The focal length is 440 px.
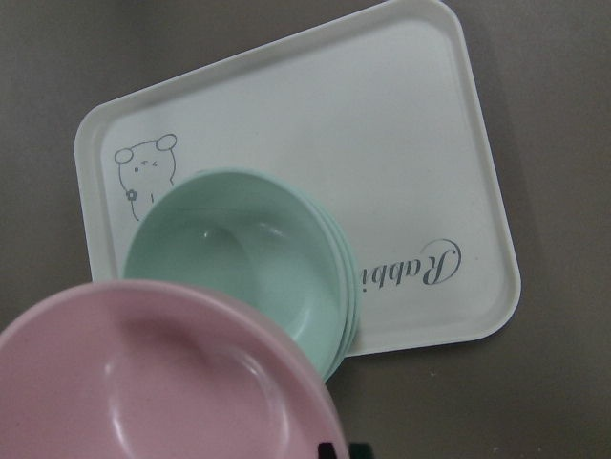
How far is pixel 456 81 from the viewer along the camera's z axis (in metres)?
0.284

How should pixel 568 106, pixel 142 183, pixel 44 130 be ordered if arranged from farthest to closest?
1. pixel 44 130
2. pixel 142 183
3. pixel 568 106

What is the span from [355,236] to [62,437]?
196 millimetres

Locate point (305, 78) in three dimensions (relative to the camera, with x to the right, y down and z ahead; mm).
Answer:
(-1, -106, 315)

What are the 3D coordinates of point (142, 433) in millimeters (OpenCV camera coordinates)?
(-75, 94, 202)

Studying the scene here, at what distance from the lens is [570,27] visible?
0.266m

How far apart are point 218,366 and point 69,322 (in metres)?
0.066

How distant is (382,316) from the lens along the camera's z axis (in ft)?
0.958

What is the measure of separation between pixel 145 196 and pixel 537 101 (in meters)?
0.287

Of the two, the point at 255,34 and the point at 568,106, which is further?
the point at 255,34

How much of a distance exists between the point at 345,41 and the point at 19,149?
11.99 inches

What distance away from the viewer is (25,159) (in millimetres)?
394

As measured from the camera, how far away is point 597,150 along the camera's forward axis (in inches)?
10.23

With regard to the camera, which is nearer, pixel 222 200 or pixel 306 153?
pixel 222 200

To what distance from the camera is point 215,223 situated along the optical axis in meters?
0.284

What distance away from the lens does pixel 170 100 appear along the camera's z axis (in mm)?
348

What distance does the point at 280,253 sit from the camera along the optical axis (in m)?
0.291

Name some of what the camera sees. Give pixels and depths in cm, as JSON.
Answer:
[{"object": "green bowl", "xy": [239, 258], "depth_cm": 29.6}, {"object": "pink bowl", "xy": [173, 382], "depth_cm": 20.2}]
